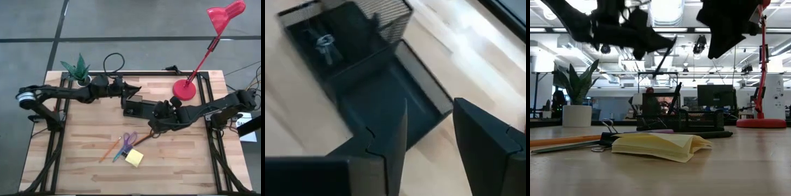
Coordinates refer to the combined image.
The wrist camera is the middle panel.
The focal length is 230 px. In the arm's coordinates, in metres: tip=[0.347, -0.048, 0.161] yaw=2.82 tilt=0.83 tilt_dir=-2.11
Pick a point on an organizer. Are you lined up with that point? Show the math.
Organizer: pixel (362, 51)
Going straight down, the gripper lands at: (386, 154)
Error right in the image ~ -0.040 m
Error up in the image ~ 0.124 m
Image right, in the arm's axes = (cos(yaw), sin(yaw)) = (cos(2.82), sin(2.82)) = (-0.949, 0.316)
Image up, in the arm's axes = (-sin(yaw), cos(yaw)) = (-0.316, -0.949)
Move = error right * image right + error up * image up = -0.040 * (-0.949, 0.316) + 0.124 * (-0.316, -0.949) = (-0.001, -0.130) m
New position = tip + move = (0.347, -0.048) + (-0.001, -0.130) = (0.346, -0.178) m
Distance to move = sqrt((-0.001)**2 + (-0.130)**2) = 0.130 m
Lined up (within 0.02 m)? 0.130 >= 0.02, so no
